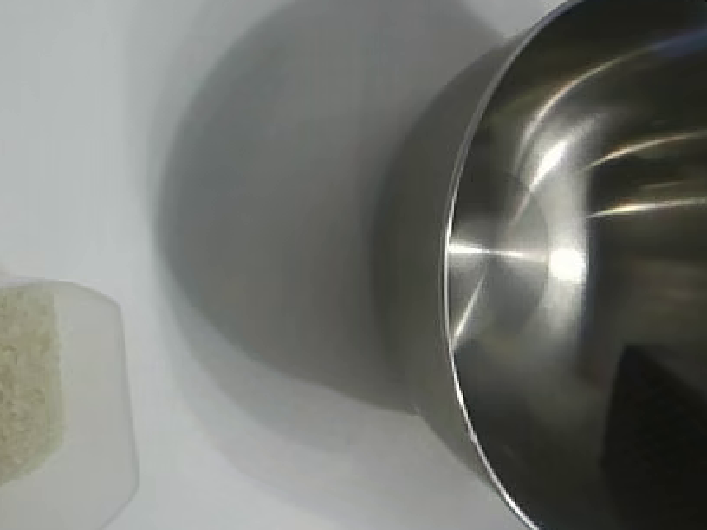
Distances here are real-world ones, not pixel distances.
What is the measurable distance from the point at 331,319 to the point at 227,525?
9.2 cm

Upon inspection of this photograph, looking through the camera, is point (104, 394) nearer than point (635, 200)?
Yes

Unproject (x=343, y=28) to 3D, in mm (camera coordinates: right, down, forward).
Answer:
(-4, -102, 381)

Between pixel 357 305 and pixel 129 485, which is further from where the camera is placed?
pixel 357 305

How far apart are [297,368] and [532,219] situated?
12.5 cm

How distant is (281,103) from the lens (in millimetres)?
365

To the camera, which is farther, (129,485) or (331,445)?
(331,445)

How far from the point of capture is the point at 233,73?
352 millimetres

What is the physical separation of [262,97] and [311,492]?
0.541ft

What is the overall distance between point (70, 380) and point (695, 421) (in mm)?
228

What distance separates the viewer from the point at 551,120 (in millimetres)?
382

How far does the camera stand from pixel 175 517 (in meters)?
0.348

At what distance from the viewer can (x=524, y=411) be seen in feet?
1.257

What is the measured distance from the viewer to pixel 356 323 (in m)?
0.389

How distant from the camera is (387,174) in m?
0.393

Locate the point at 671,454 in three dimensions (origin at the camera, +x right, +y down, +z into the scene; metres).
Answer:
(0.037, 0.022, 0.110)

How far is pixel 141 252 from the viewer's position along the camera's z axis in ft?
1.093

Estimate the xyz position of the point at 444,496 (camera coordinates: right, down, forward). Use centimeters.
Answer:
(4.1, 10.4, 41.9)

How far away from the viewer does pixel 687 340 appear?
1.294 feet

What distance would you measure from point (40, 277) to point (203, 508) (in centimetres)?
11.2

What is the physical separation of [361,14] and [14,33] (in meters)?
0.150
